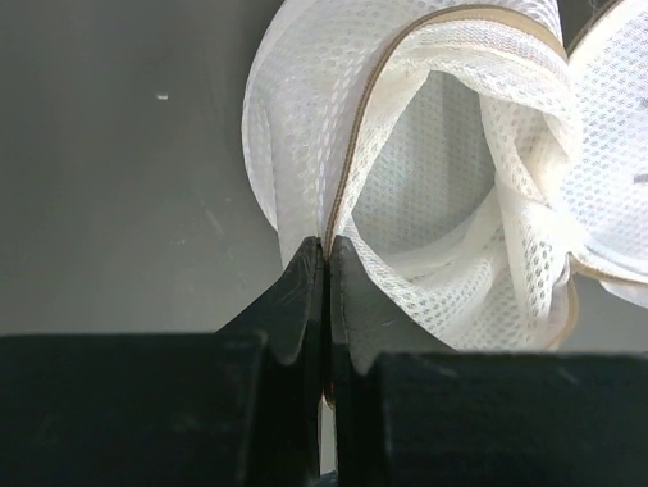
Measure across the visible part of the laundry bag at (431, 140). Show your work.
Actual size ≈ 13.6 cm
Opposite edges: (242, 132), (580, 147)
Size in the image = √((580 − 242)² + (147 − 132)²) = 338 px
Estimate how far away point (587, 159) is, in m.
0.240
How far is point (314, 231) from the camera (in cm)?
13.7
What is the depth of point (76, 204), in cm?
20.4
